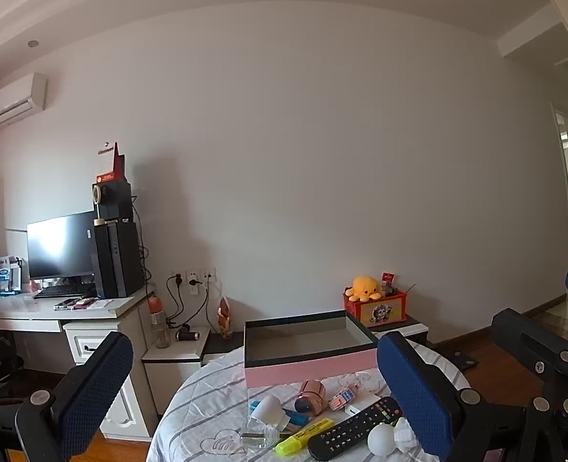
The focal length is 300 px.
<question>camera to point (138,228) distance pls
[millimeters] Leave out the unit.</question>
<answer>1570</answer>
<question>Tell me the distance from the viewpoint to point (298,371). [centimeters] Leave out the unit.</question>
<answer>52.8</answer>
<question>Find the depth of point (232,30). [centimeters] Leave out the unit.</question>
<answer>163.8</answer>
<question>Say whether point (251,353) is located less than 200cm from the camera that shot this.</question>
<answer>Yes.</answer>
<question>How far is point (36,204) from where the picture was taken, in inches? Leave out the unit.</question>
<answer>58.4</answer>
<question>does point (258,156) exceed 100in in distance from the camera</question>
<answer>No.</answer>
